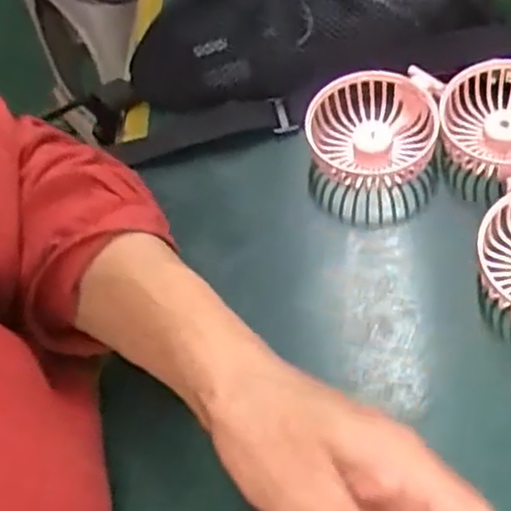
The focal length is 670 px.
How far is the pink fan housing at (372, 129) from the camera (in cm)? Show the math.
Edge pixels: (304, 128), (439, 128)
True span ≈ 9.5 cm
Span in the image = 439 − 304 = 135 px
Distance from the camera = focal length × true span ÷ span in the image = 670 × 9.5 ÷ 135 = 47.1 cm
